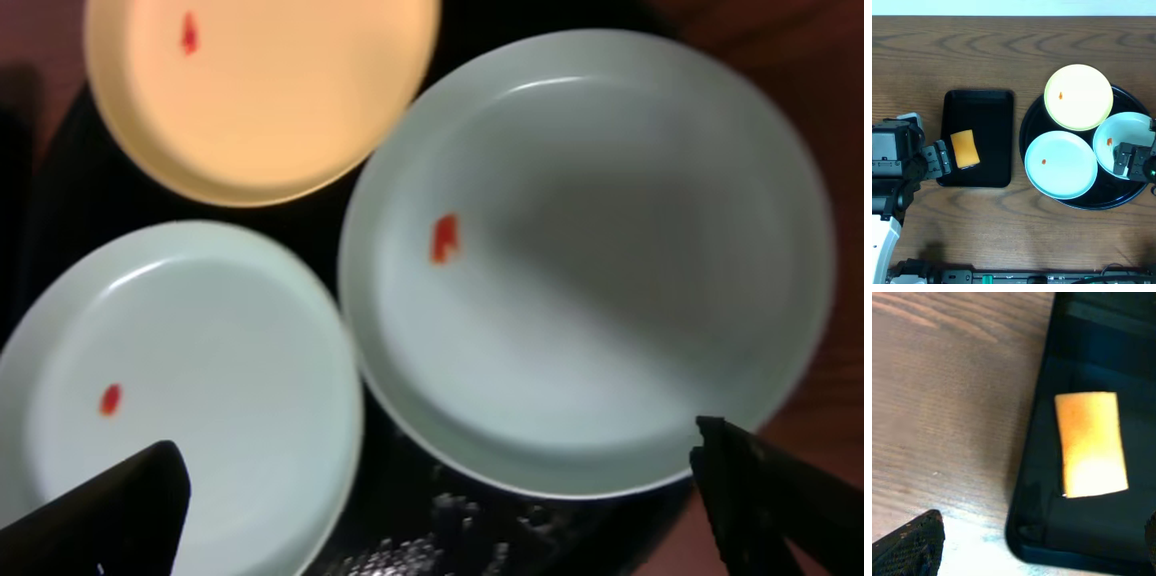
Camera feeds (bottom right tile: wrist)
From this photo, how wide is the sponge near (x=1090, y=444) in centimetres? Approx. 5.7 centimetres.
Please, the length of the sponge near (x=1090, y=444) in centimetres? Approx. 9.3 centimetres.
Where along the depth axis is the sponge near (x=1090, y=444), counting from the camera in centimetres? Approx. 23.1 centimetres.
